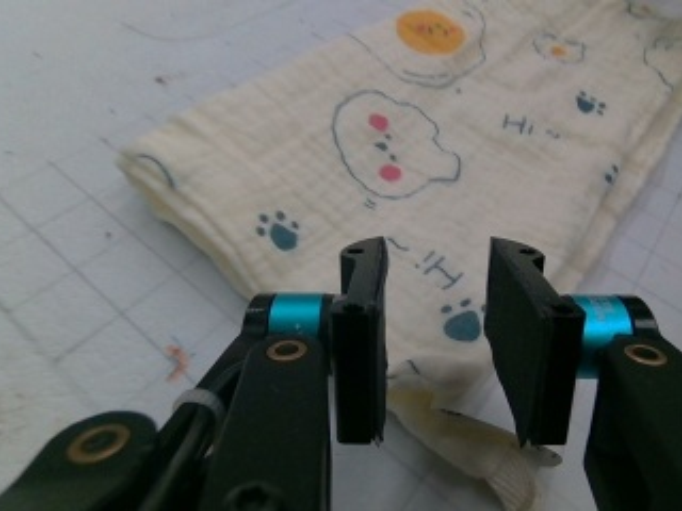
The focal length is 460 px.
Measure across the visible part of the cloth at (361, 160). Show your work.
True size ~ 15.6 cm
Edge pixels: (212, 98), (593, 258)
Size in pixels = sqrt((593 - 212)**2 + (258 - 98)**2) = 413 px
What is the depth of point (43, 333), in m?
0.129
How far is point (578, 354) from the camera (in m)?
0.073
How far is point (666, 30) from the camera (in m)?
0.290
